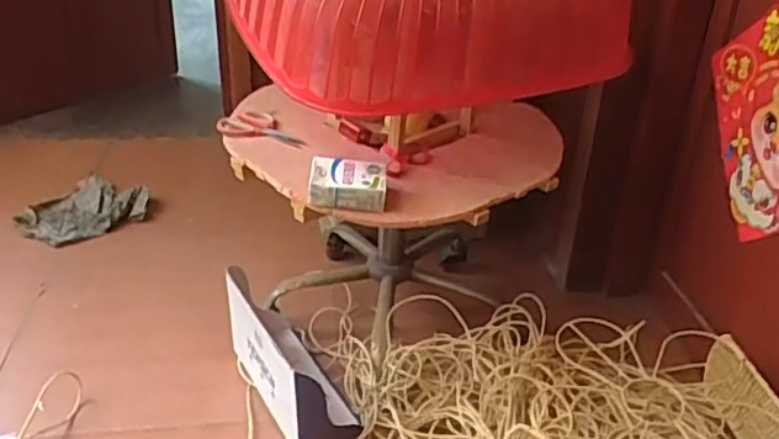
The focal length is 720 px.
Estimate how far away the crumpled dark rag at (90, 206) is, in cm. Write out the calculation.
Edges: (19, 231), (147, 187)
Actual size: about 31.1 cm
Size in pixels = sqrt((147 - 19)^2 + (231 - 187)^2) = 135 px
Depth = focal length * actual size / size in pixels = 720 * 31.1 / 135 = 165.9 cm
